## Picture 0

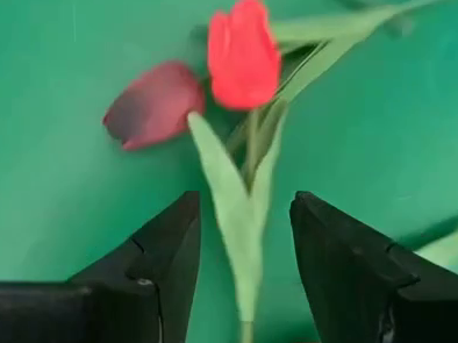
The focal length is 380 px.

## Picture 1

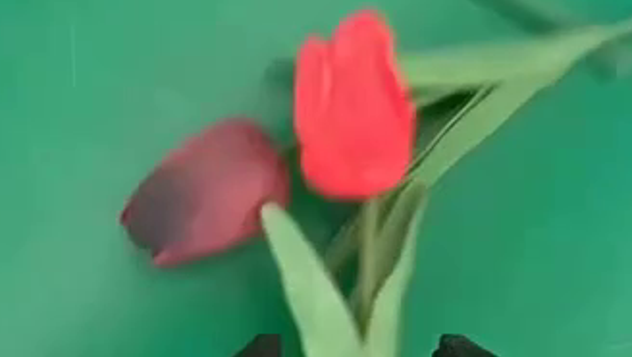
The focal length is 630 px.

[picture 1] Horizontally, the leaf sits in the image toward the right.
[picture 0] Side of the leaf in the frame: right.
